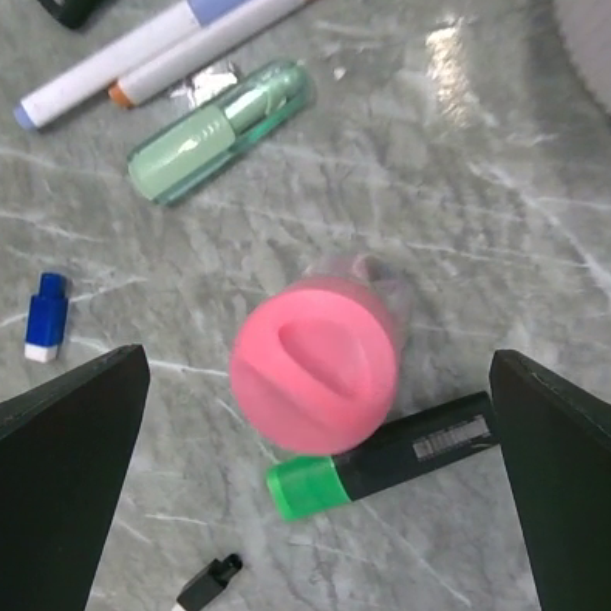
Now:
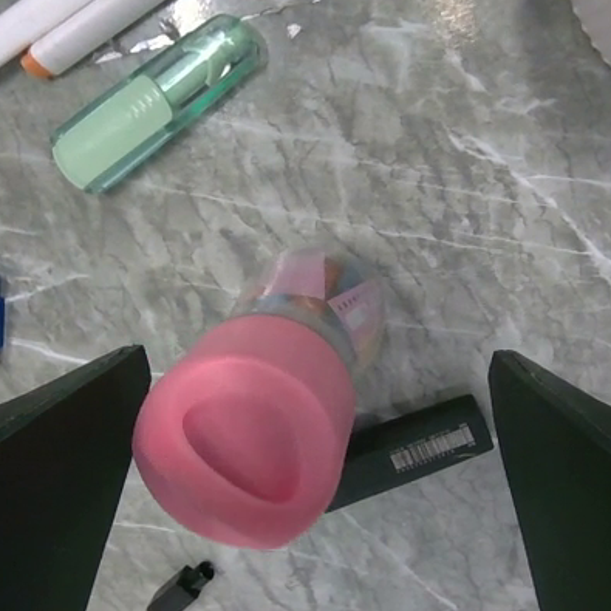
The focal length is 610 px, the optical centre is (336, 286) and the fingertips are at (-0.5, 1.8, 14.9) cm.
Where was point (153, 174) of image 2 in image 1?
[212, 190]
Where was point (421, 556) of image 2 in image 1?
[437, 549]
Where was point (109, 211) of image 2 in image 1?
[170, 222]
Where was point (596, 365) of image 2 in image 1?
[596, 366]
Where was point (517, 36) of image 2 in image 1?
[525, 82]
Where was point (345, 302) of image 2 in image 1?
[387, 287]
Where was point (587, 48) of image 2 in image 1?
[582, 93]
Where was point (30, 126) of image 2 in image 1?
[108, 147]
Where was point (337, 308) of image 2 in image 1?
[381, 289]
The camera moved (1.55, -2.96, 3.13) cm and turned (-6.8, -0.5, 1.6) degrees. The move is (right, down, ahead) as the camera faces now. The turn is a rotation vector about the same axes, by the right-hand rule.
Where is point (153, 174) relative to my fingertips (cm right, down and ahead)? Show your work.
Match in image 1: (212, 190)
Lens distortion: small
Corrected for the turn = (212, 190) rotated by (6.8, 0.5, -1.6) degrees = (211, 118)
Shift in x = 211 - 153 = 58 px
Pixels from centre = 211 - 336 = -125 px
Depth = (focal length * move right - pixels from centre * move ahead) / shift = (610 * 1.55 - (-125) * 3.13) / 58 = (945.5 - (-391.25)) / 58 = 1336.75 / 58 = 23.0 cm
Right of the camera = (x - centre x) * depth / focal length = (153 - 336) * 23.0 / 610 = -6.9 cm
Down from the camera = (y - centre y) * depth / focal length = (174 - 286) * 23.0 / 610 = -4.2 cm
Offset = (right, down, depth) - fingertips = (-6.9, -4.2, 23.0) - (-0.5, 1.8, 14.9) = (-6.4, -6.0, 8.1) cm
Would the fingertips close on that exact spot? no
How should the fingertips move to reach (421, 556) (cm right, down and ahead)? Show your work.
Match in image 1: (437, 549)
Lens distortion: small
Corrected for the turn = (437, 549) rotated by (6.8, 0.5, -1.6) degrees = (444, 464)
Shift in y = 464 - 556 = -92 px
Pixels from centre = 464 - 286 = 178 px
Depth = (focal length * move down - pixels from centre * move ahead) / shift = (610 * (-2.96) - 178 * 3.13) / (-92) = (-1805.6 - 557.14) / (-92) = -2362.74 / (-92) = 25.7 cm
Right of the camera = (x - centre x) * depth / focal length = (421 - 336) * 25.7 / 610 = 3.6 cm
Down from the camera = (y - centre y) * depth / focal length = (556 - 286) * 25.7 / 610 = 11.4 cm
Offset = (right, down, depth) - fingertips = (3.6, 11.4, 25.7) - (-0.5, 1.8, 14.9) = (4.1, 9.6, 10.8) cm
Would the fingertips close on that exact spot? no
